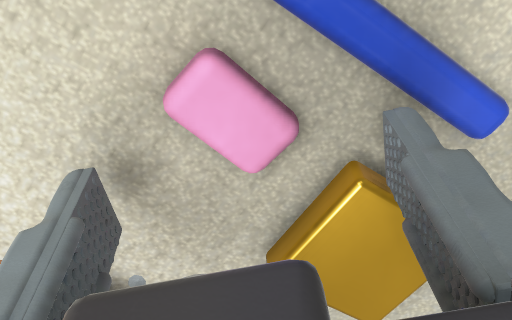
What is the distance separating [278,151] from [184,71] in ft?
0.139

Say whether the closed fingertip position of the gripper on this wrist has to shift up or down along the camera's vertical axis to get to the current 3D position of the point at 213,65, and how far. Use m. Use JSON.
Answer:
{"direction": "up", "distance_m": 0.034}

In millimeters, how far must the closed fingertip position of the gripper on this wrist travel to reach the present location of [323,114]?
36

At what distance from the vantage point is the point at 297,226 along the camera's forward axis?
189mm

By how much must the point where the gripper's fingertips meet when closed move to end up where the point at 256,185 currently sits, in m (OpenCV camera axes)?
(0.004, 0.005, 0.024)

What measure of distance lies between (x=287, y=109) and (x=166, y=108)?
41 mm

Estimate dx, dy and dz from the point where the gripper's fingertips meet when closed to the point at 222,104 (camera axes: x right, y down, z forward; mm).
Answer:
(-7, -23, -6)

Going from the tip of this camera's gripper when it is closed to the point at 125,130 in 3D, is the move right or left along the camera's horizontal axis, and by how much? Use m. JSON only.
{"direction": "left", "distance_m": 0.043}

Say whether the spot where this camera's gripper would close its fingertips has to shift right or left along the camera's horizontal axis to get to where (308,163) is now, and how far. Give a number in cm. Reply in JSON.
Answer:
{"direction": "right", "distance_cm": 2.4}

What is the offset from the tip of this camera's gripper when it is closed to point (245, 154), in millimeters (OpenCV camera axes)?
(0, -7, 4)

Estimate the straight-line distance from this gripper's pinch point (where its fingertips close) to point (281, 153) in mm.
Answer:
23

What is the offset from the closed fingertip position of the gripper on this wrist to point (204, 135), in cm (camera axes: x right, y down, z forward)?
(-1.4, -1.3, 0.0)

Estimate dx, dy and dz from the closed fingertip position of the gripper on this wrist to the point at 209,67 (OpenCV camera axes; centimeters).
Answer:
(-1.1, -3.4, -1.2)

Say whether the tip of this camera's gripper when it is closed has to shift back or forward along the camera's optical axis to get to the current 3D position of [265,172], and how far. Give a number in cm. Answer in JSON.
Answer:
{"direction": "forward", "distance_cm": 2.1}

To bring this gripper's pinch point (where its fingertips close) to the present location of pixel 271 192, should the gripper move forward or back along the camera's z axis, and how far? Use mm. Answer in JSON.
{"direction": "forward", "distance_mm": 26}

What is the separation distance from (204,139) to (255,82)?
2.6 cm

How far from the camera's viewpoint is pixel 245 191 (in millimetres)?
183

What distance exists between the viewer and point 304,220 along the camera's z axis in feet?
0.610

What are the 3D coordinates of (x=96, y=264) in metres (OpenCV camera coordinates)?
(-0.049, 0.032, 0.141)

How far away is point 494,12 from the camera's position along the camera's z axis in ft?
0.492
